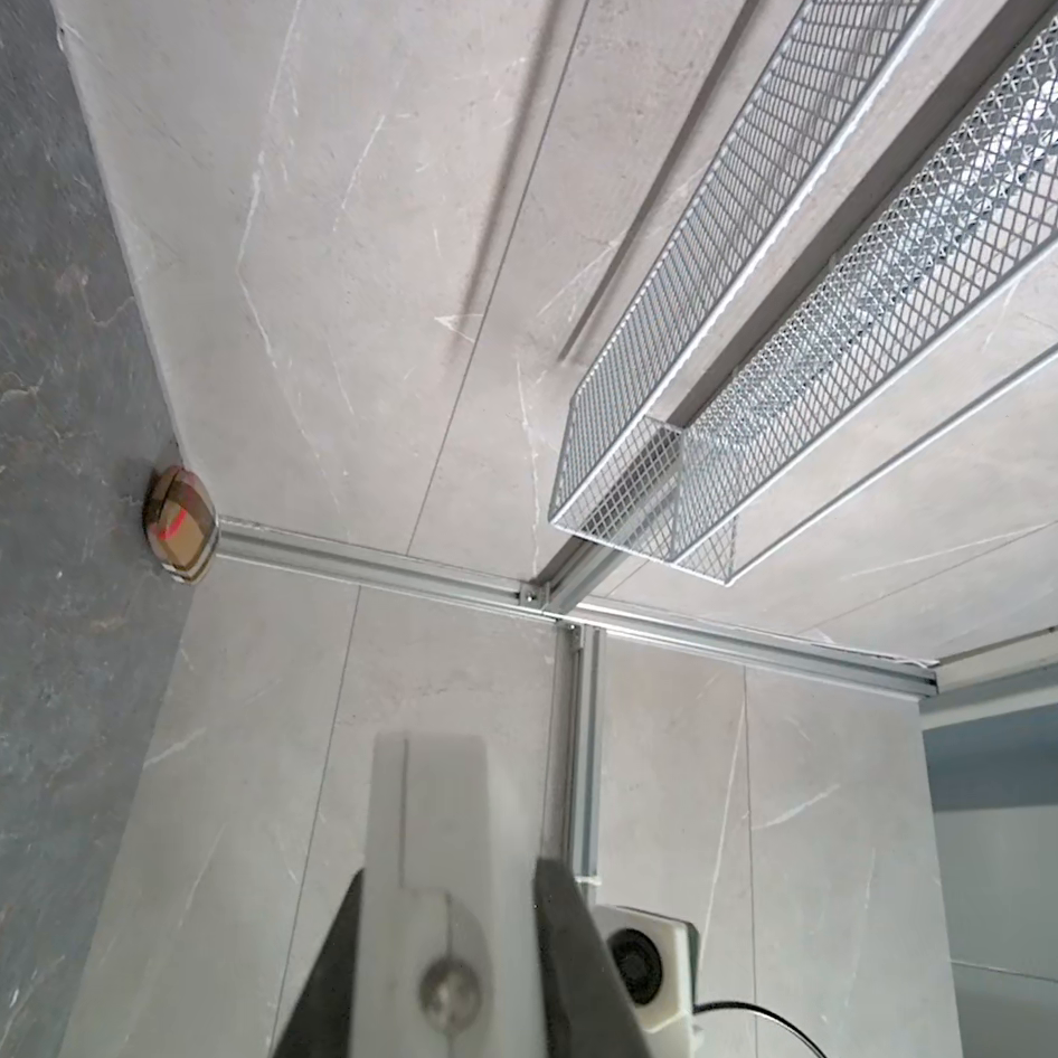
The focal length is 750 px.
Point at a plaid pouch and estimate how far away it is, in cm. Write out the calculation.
Location: (178, 540)
Endpoints: (180, 465), (180, 578)
Apparent span = 578 - 465 = 113 px
Actual span ~ 9.8 cm
Distance from the camera = focal length * actual span / apparent span = 750 * 9.8 / 113 = 65.0 cm
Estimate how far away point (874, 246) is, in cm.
37.5
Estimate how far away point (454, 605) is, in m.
0.937
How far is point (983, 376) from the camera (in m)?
0.488
